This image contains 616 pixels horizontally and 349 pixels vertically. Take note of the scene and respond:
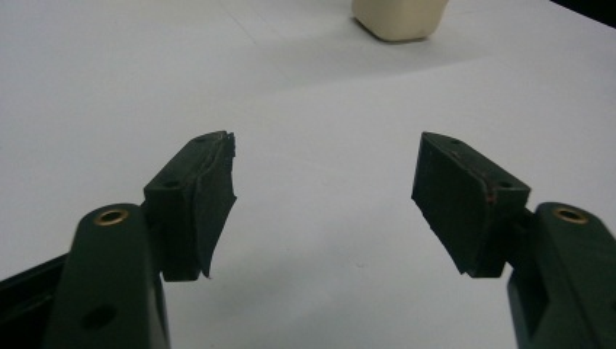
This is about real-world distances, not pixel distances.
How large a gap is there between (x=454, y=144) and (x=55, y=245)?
6.98 inches

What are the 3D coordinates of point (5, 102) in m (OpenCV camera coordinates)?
(-0.199, -0.047, 0.206)

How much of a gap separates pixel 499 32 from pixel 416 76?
0.194 m

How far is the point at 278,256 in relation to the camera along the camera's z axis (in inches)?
6.30

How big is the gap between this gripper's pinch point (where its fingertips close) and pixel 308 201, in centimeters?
8.1

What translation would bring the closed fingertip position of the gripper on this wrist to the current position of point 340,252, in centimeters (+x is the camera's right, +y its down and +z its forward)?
(1.2, 4.5, 5.9)

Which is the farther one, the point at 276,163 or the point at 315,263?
the point at 276,163

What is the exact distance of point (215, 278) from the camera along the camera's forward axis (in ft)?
0.487

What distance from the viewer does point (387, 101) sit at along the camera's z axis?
0.266 meters

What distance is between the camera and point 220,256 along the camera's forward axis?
0.510 ft

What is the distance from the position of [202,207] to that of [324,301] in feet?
0.297

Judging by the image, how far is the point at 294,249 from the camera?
164 millimetres

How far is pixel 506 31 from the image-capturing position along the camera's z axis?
409mm

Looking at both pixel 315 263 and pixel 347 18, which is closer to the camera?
pixel 315 263

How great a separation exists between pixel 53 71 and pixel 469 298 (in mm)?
315

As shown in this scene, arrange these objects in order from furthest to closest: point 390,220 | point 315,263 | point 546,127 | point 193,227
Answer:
point 546,127, point 390,220, point 315,263, point 193,227

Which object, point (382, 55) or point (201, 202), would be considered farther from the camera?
point (382, 55)

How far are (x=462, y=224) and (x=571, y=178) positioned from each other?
212 millimetres

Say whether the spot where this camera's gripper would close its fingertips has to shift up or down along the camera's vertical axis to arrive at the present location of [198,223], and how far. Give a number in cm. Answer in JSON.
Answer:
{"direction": "down", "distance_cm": 1.7}

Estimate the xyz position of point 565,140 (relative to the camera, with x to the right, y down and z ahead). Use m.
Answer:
(0.216, -0.029, 0.263)

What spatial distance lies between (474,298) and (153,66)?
27.7 centimetres

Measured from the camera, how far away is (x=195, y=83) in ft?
0.812

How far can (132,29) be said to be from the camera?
291 millimetres

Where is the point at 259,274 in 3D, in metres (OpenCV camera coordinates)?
(-0.024, 0.048, 0.153)

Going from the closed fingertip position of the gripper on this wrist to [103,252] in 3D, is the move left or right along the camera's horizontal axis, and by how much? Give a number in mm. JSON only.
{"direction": "left", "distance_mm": 45}

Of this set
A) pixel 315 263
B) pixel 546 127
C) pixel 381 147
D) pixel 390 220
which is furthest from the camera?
pixel 546 127

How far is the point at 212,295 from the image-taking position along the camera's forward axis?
143mm
